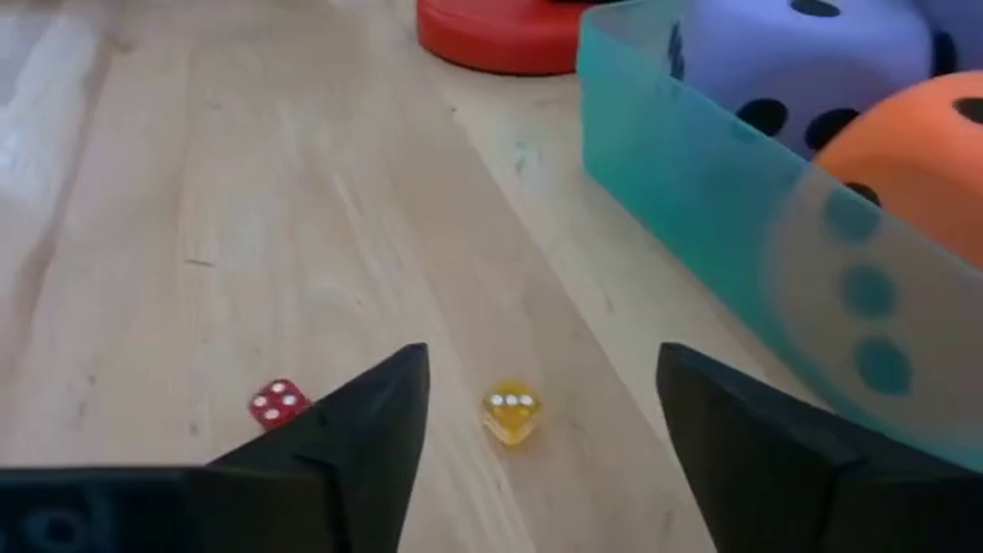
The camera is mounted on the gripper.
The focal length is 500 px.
1. If sunlight bounced off a mirror at the small yellow die at pixel (510, 404) and landed on the tiny red cube at pixel (278, 401), which way in the frame would the reflected light travel, right or left?
left
2. Were the tiny red cube at pixel (278, 401) moved across to the gripper's other side, would it appear right of the gripper in the image?
yes
